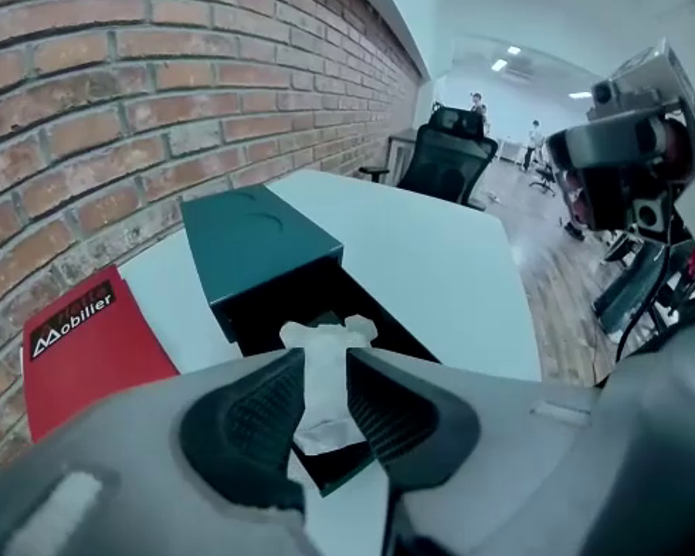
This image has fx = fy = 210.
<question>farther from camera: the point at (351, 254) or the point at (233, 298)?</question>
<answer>the point at (351, 254)</answer>
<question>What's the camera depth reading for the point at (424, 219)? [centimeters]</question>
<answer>about 44.5 cm</answer>
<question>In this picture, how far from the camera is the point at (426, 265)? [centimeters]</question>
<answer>about 33.1 cm</answer>
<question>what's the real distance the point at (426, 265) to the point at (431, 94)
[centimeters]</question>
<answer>about 293.6 cm</answer>
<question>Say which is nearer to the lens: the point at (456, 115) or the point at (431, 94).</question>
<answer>the point at (456, 115)</answer>
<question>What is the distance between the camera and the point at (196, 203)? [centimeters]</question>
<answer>about 27.5 cm</answer>
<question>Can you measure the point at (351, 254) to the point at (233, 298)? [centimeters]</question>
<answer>about 20.0 cm</answer>
